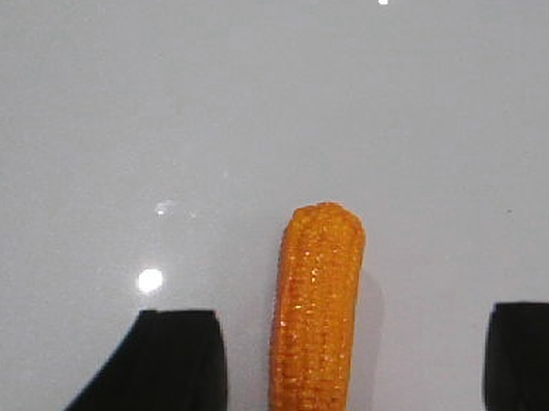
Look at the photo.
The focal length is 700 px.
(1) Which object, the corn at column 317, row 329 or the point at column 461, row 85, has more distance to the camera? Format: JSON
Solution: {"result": "point at column 461, row 85"}
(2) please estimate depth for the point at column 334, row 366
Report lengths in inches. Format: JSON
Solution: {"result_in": 13}
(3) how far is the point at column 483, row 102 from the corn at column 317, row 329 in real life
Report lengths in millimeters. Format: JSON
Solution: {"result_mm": 238}
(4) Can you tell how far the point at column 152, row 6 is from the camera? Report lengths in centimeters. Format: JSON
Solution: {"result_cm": 56}
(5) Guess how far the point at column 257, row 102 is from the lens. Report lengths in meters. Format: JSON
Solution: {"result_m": 0.50}
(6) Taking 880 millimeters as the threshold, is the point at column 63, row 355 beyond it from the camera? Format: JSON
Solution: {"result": false}
